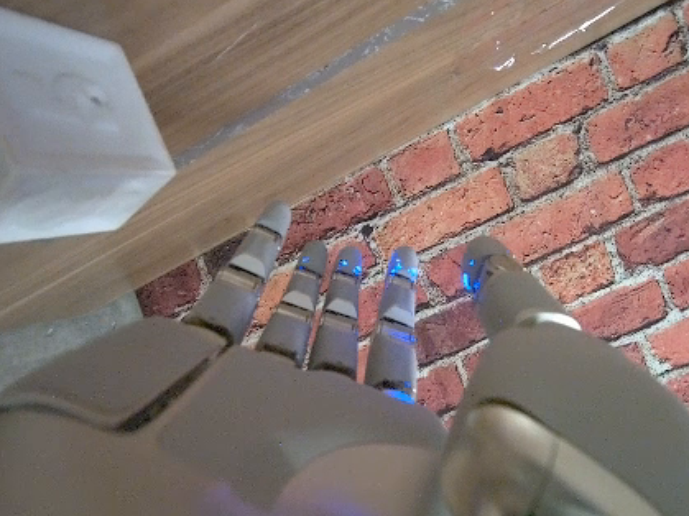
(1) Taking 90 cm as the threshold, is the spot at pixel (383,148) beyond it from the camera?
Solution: No.
